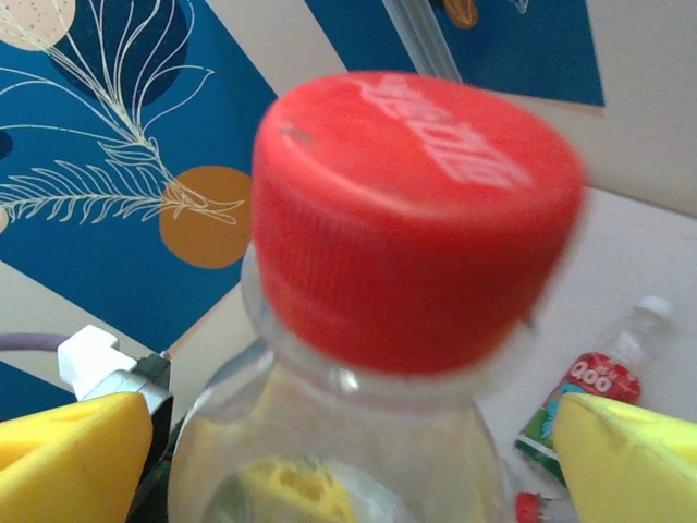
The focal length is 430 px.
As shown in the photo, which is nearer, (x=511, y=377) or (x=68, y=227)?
(x=511, y=377)

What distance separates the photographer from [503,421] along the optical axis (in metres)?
0.47

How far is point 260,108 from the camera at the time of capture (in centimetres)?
60.6

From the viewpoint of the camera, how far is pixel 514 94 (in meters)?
0.61

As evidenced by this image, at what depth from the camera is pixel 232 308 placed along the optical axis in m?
0.72

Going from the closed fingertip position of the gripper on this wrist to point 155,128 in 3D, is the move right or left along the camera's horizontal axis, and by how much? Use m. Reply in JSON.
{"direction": "left", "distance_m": 0.252}

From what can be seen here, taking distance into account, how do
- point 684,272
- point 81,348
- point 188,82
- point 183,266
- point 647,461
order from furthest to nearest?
point 183,266 → point 188,82 → point 684,272 → point 81,348 → point 647,461

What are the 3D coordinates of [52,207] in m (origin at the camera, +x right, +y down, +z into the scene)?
(-0.375, -0.069, 0.542)

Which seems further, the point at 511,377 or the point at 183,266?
the point at 183,266

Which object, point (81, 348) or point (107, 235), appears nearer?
point (81, 348)

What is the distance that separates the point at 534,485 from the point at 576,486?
374mm

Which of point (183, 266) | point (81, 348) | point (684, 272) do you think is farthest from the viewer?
point (183, 266)

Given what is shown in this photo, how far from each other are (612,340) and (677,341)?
0.06 m

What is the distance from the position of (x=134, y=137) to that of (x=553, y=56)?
0.53 m

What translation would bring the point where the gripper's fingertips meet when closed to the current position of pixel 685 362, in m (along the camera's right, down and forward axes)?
(0.331, 0.065, 0.321)

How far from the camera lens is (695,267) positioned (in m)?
0.46

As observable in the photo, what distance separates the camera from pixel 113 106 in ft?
1.73

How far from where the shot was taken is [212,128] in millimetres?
588

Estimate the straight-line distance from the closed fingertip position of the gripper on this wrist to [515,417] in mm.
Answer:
436

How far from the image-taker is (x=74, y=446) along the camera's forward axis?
70mm

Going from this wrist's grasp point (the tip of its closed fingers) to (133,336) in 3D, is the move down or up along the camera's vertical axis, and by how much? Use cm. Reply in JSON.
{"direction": "down", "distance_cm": 8.3}

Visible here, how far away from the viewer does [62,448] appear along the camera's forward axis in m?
0.07

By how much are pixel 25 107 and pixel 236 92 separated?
0.806 feet

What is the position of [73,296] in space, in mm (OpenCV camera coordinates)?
(-384, 50, 598)

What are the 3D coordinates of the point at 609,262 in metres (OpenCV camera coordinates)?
(0.323, 0.001, 0.521)

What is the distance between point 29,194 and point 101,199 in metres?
0.08

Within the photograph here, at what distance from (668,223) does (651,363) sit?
0.613 feet
